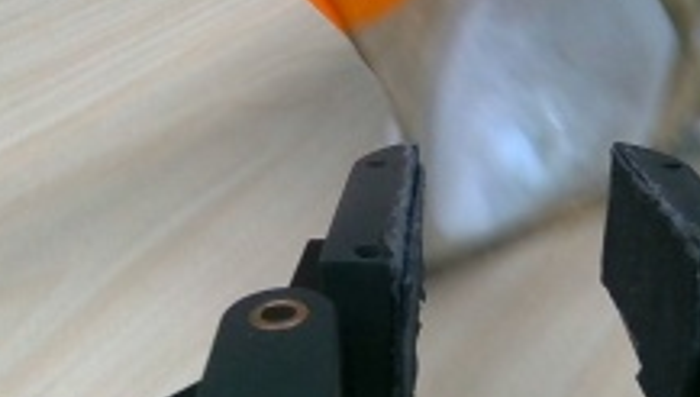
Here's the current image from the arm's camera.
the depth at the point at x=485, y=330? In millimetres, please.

197 millimetres

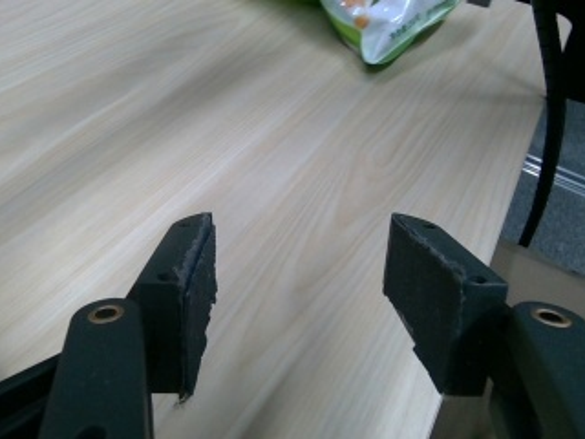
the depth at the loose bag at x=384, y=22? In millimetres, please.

289 millimetres

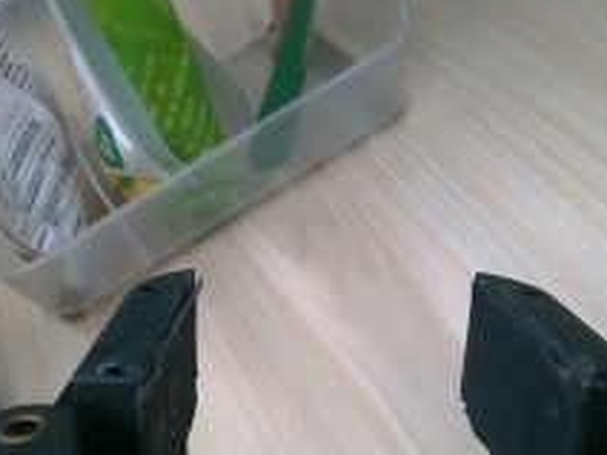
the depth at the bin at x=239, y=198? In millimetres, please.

308 millimetres

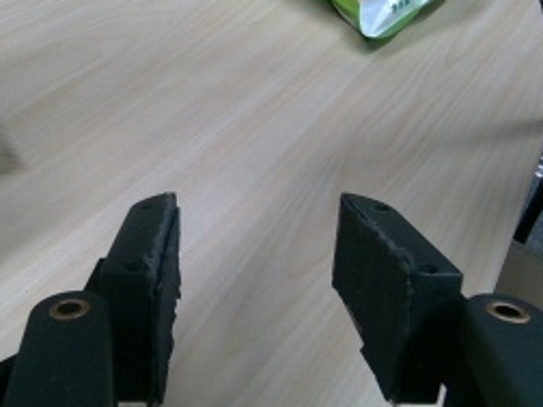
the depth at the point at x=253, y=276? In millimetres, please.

183 millimetres

